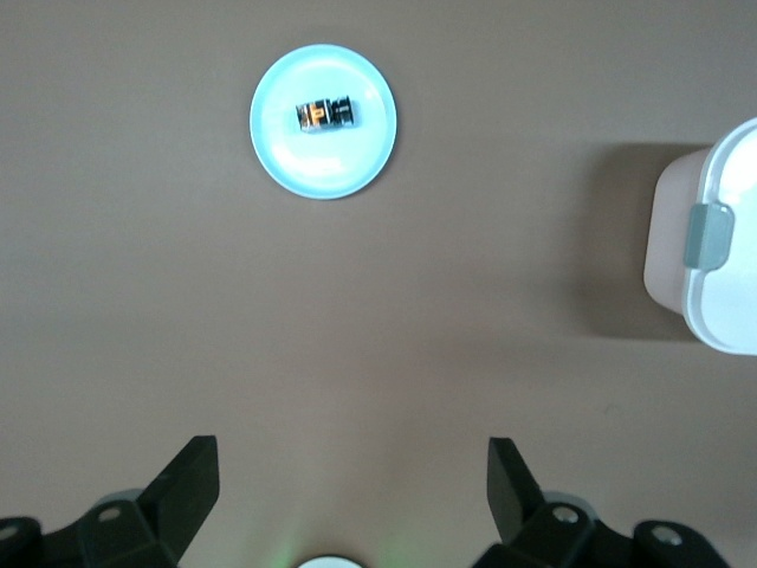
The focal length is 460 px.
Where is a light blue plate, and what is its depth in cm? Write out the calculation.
Location: (327, 165)
Opposite edges: (322, 45), (322, 198)
Size in the image = 198 - 45 = 153 px
Actual size ~ 18.6 cm
Depth = focal length * actual size / size in the image = 460 * 18.6 / 153 = 55.9 cm
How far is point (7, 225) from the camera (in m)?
0.625
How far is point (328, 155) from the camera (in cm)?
59.2
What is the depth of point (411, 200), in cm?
60.3
